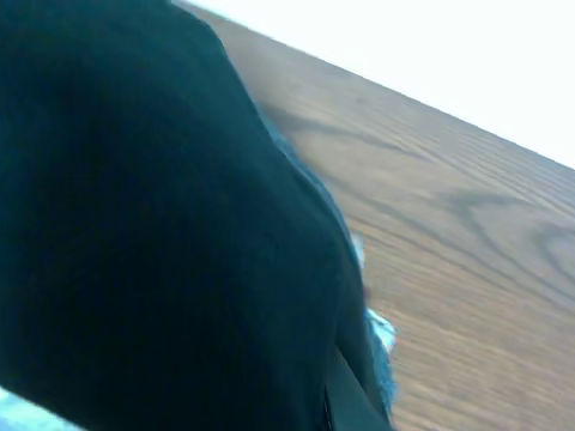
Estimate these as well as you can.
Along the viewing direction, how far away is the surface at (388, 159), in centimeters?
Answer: 35 centimeters.
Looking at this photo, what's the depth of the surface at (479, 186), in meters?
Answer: 0.37 meters.
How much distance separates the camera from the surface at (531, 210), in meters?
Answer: 0.38 meters.
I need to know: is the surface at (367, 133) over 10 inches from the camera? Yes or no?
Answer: Yes.
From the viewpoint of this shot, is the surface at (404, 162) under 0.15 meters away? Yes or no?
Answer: No.
